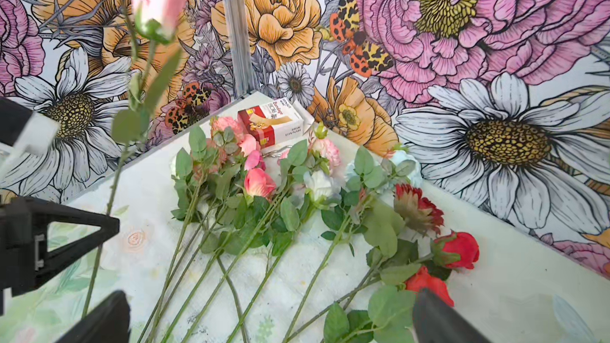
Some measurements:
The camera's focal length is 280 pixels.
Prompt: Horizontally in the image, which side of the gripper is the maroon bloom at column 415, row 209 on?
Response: right

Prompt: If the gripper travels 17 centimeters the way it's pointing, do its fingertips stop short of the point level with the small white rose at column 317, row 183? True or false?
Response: true

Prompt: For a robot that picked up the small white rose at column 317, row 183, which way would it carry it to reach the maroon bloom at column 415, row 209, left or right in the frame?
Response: right

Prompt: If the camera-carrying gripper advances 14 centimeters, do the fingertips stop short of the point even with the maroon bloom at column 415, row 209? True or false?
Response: true

